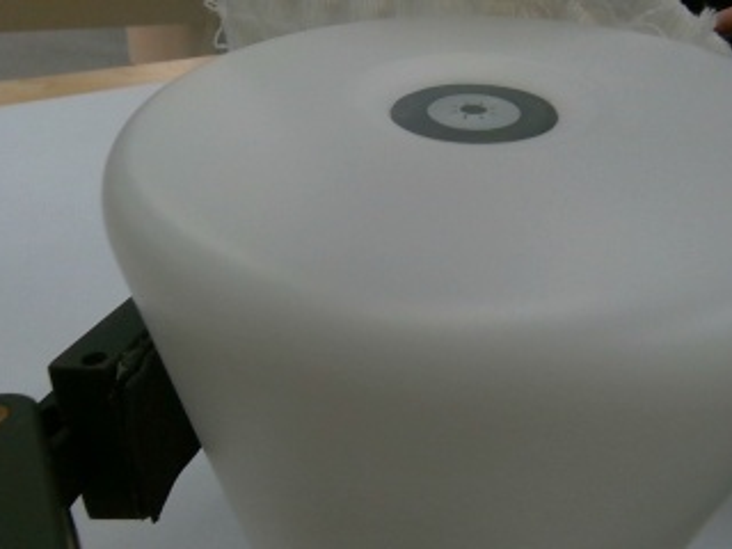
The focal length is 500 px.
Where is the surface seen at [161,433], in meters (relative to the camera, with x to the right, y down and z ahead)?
(-0.031, 0.024, 0.077)

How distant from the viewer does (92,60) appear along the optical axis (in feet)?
5.097

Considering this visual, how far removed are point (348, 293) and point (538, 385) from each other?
2.0 cm

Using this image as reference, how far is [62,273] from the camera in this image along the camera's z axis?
9.32 inches

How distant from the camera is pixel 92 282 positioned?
0.774 feet

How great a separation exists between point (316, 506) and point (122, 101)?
40.0 cm

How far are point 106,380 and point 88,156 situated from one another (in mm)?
297

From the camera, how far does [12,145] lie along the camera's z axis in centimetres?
31.3

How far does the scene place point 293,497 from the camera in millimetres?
65

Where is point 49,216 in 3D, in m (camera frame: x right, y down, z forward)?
(-0.165, -0.030, 0.267)

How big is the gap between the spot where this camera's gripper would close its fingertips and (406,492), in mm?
60

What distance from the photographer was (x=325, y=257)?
0.053 m

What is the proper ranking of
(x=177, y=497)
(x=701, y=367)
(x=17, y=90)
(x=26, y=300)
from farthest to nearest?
1. (x=17, y=90)
2. (x=26, y=300)
3. (x=177, y=497)
4. (x=701, y=367)

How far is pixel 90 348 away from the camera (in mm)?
75

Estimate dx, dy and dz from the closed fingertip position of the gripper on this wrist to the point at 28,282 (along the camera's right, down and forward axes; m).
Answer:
(-0.166, -0.004, 0.116)

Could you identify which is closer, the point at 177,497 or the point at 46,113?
the point at 177,497

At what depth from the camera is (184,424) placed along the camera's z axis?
8.2 cm

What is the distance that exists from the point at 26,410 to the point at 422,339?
0.057m

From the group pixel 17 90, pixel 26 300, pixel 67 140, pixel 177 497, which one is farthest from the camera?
pixel 17 90

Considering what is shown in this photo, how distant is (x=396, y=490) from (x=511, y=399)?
0.76 inches

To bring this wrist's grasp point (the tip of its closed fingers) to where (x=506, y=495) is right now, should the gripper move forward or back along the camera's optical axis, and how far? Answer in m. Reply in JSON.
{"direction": "back", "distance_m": 0.058}

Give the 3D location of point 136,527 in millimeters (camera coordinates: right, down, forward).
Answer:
(-71, 79, 158)

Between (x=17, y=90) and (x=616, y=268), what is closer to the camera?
(x=616, y=268)

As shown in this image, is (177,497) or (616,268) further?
(177,497)

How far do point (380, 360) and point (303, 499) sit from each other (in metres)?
0.028

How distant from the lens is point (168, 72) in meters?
0.466

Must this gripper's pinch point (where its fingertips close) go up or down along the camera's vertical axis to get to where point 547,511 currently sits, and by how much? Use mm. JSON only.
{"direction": "down", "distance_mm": 20}
